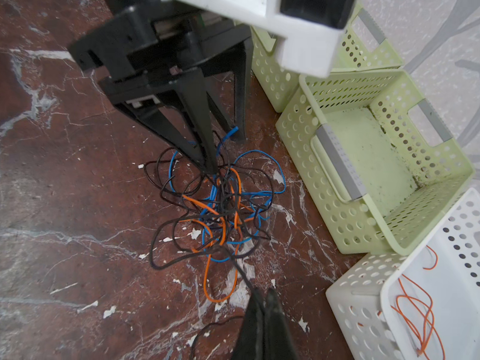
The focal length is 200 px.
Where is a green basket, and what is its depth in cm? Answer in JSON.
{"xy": [415, 176], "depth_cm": 40.4}
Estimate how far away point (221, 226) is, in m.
0.21
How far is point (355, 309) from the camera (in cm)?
19.5
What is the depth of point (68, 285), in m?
0.15
